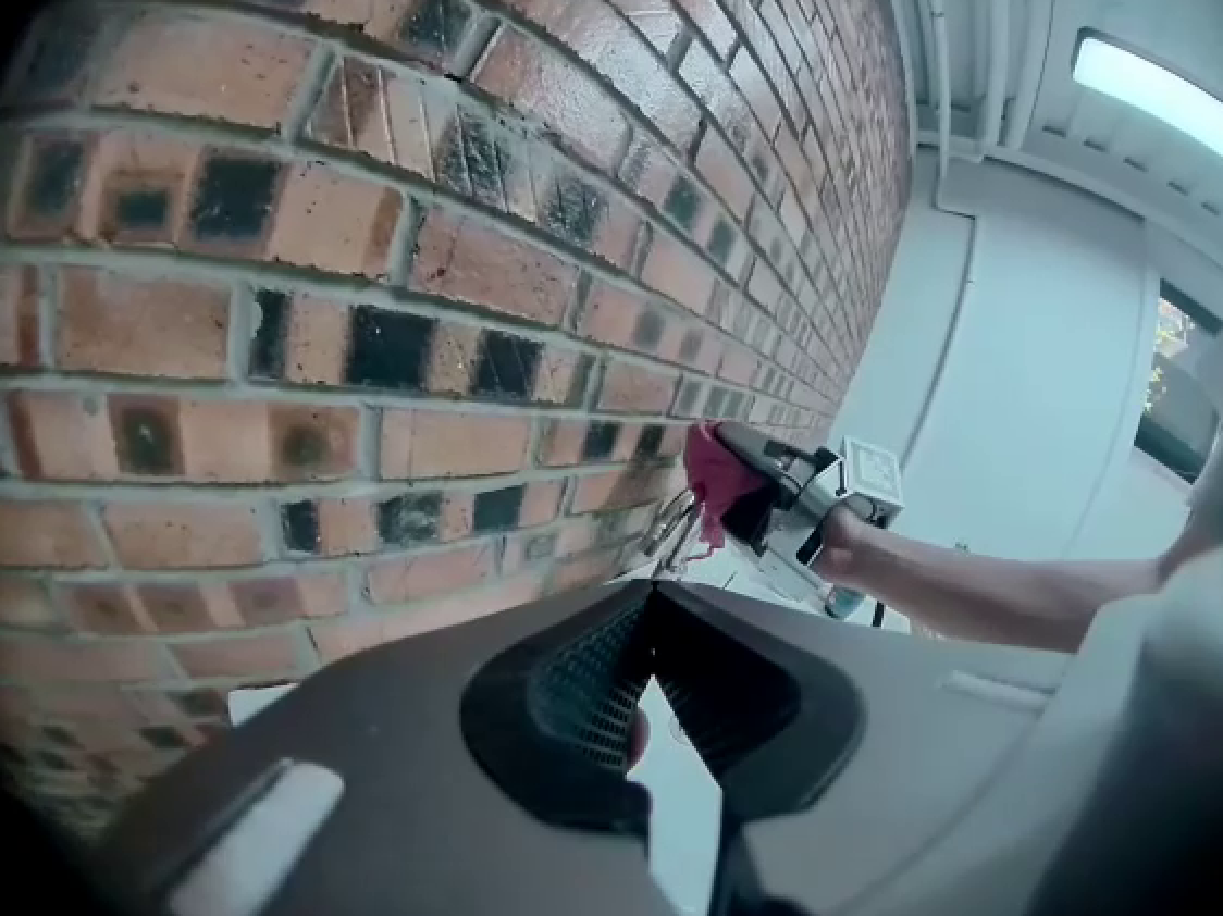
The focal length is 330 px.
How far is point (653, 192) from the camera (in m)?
0.23
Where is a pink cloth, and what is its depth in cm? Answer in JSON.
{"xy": [719, 475], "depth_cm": 31.1}
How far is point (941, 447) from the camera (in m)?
1.22
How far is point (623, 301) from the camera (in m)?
0.26
